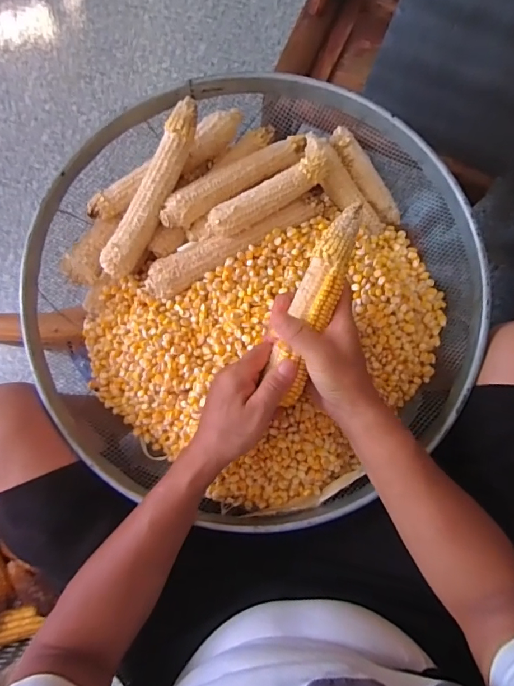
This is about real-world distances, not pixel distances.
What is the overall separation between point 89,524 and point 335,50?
0.750 m

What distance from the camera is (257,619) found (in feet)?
1.378

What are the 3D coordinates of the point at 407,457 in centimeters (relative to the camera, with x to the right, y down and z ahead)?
(13.8, 10.5, 40.9)

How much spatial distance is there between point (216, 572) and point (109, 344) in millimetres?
281

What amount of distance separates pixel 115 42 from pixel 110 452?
100.3 centimetres

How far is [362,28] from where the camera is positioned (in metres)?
0.709

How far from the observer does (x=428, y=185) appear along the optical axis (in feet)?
1.729

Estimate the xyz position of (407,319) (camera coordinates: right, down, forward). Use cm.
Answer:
(17.2, -2.6, 50.6)

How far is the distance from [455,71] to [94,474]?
2.294ft

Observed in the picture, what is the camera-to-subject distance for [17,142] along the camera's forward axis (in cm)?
101.6

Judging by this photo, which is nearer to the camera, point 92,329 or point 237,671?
point 237,671

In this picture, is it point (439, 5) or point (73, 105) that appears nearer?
point (439, 5)

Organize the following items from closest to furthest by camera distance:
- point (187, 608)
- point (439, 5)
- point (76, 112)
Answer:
point (187, 608) < point (439, 5) < point (76, 112)

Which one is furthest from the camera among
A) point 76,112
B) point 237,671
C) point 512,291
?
point 76,112

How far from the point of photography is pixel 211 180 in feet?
1.665

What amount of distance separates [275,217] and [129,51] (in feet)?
2.692

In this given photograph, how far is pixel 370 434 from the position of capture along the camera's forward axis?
1.372ft

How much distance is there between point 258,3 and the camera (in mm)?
1049

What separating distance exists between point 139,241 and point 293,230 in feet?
0.578

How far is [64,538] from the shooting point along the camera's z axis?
44.0 centimetres

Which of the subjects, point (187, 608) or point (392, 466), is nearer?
point (392, 466)

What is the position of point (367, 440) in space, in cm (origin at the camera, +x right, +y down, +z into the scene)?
(10.5, 9.3, 42.2)

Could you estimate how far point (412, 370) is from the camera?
0.520 m
